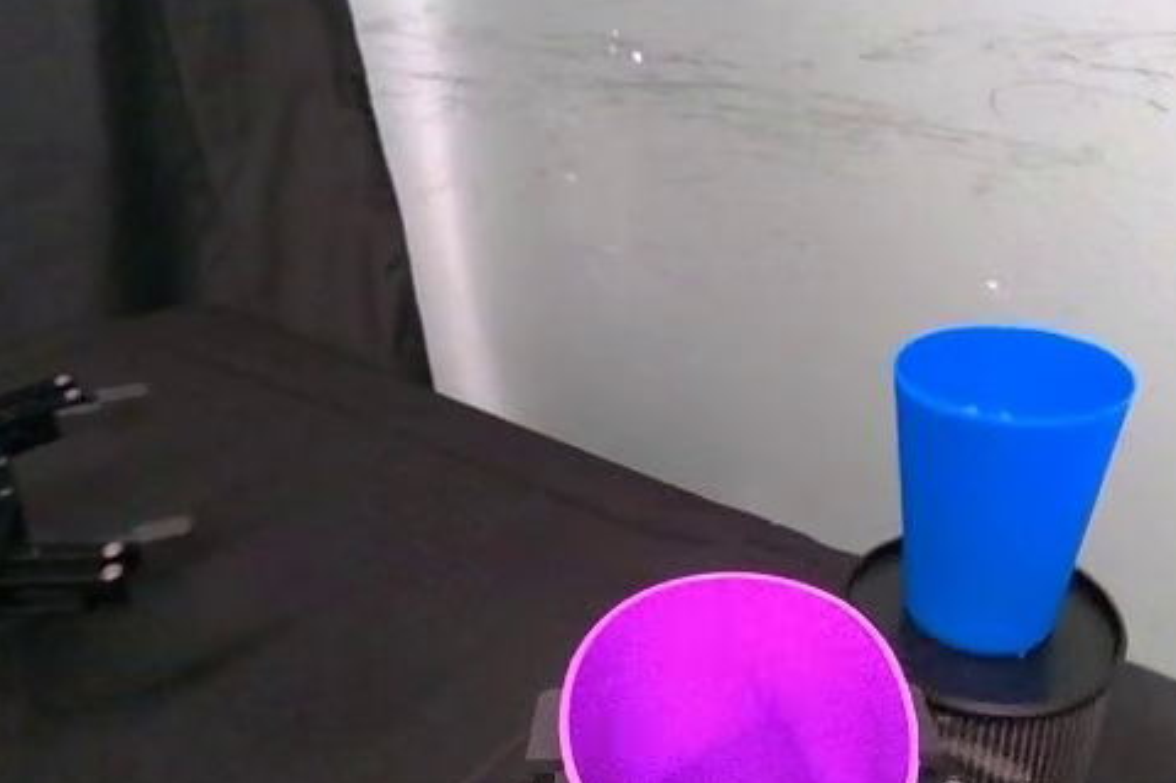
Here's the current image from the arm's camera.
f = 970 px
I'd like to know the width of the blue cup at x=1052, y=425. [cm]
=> roughly 5.1 cm
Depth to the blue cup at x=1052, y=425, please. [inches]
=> It's 9.2 in away.
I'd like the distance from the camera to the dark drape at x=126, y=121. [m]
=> Roughly 0.777 m from the viewpoint.
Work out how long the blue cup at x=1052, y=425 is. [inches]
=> That's around 3.8 in.
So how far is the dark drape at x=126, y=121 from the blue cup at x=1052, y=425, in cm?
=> About 79.2 cm.
